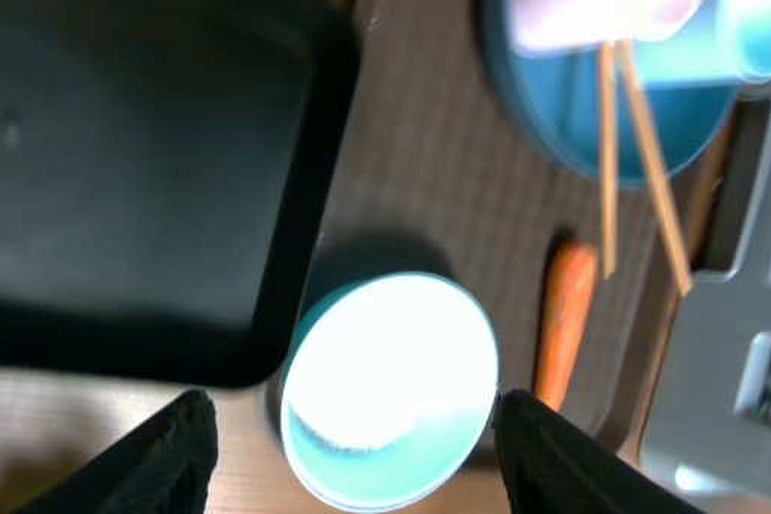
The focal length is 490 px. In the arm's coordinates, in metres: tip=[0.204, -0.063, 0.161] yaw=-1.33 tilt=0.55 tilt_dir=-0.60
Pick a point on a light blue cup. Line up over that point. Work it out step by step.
Light blue cup: at (714, 50)
Spot straight below the gripper: (210, 276)
Error right in the picture ≈ 0.254 m
Error up in the picture ≈ 0.122 m
Picture right, in the arm's axes = (cos(yaw), sin(yaw)) = (cos(-1.33), sin(-1.33)) = (0.238, -0.971)
Picture up, in the arm's axes = (-sin(yaw), cos(yaw)) = (0.971, 0.238)
Move = error right * picture right + error up * picture up = 0.254 * (0.238, -0.971) + 0.122 * (0.971, 0.238) = (0.179, -0.218) m
New position = tip + move = (0.204, -0.063) + (0.179, -0.218) = (0.383, -0.281) m
Length of the move = sqrt(0.179^2 + (-0.218)^2) = 0.282 m
Lined up before the move (within 0.02 m)? 0.282 >= 0.02, so no
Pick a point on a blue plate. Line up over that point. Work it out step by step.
Blue plate: at (546, 84)
Spot straight below the gripper: (210, 276)
Error right in the picture ≈ 0.211 m
Error up in the picture ≈ 0.114 m
Picture right, in the arm's axes = (cos(yaw), sin(yaw)) = (cos(-1.33), sin(-1.33)) = (0.238, -0.971)
Picture up, in the arm's axes = (-sin(yaw), cos(yaw)) = (0.971, 0.238)
Move = error right * picture right + error up * picture up = 0.211 * (0.238, -0.971) + 0.114 * (0.971, 0.238) = (0.161, -0.178) m
New position = tip + move = (0.204, -0.063) + (0.161, -0.178) = (0.365, -0.241) m
Length of the move = sqrt(0.161^2 + (-0.178)^2) = 0.240 m
Lined up before the move (within 0.02 m)? 0.240 >= 0.02, so no
